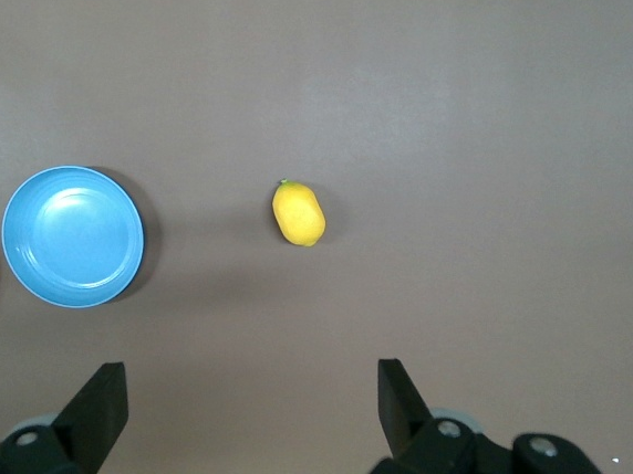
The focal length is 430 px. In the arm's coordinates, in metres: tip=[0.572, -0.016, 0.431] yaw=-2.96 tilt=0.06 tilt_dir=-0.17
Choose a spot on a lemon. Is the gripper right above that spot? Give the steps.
Lemon: pixel (299, 217)
Spot straight below the gripper: (286, 229)
Error right in the picture ≈ 0.016 m
Error up in the picture ≈ 0.016 m
Picture right, in the arm's axes = (cos(yaw), sin(yaw)) = (cos(-2.96), sin(-2.96)) = (-0.984, -0.181)
Picture up, in the arm's axes = (-sin(yaw), cos(yaw)) = (0.181, -0.984)
Move = error right × picture right + error up × picture up = 0.016 × (-0.984, -0.181) + 0.016 × (0.181, -0.984) = (-0.013, -0.019) m
New position = tip + move = (0.572, -0.016) + (-0.013, -0.019) = (0.559, -0.035) m
Distance to move = √((-0.013)² + (-0.019)²) = 0.023 m
Lined up (within 0.02 m)? 0.023 ≥ 0.02, so no
